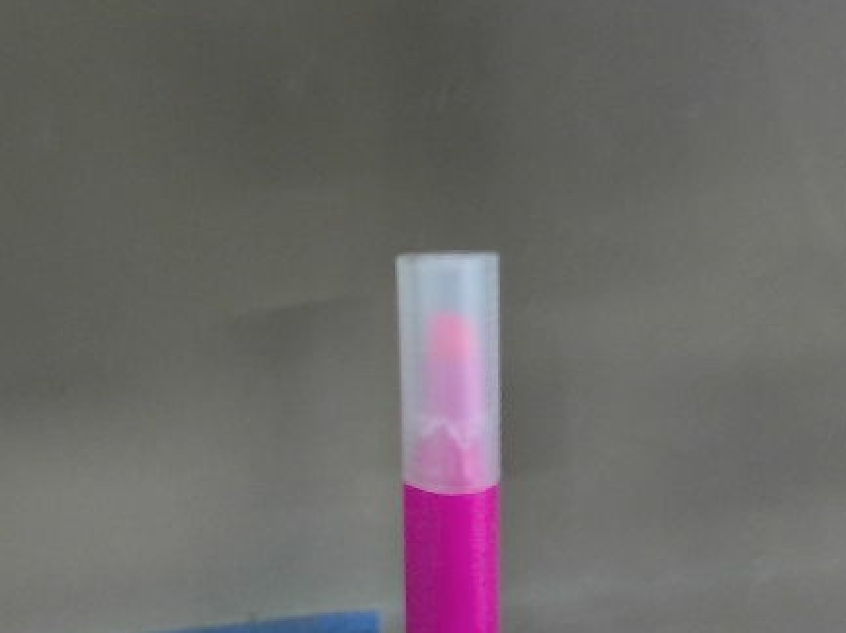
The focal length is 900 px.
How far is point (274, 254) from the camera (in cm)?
16.5
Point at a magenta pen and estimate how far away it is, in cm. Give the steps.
Position in the image: (446, 292)
Edge pixels: (407, 547), (499, 545)
Size in pixels = √((499 − 407)² + (547 − 545)²) = 92 px
True size ≈ 1.5 cm
Distance from the camera = focal length × true size / size in pixels = 900 × 1.5 / 92 = 14.7 cm
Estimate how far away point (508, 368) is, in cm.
16.9
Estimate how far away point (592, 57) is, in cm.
15.3
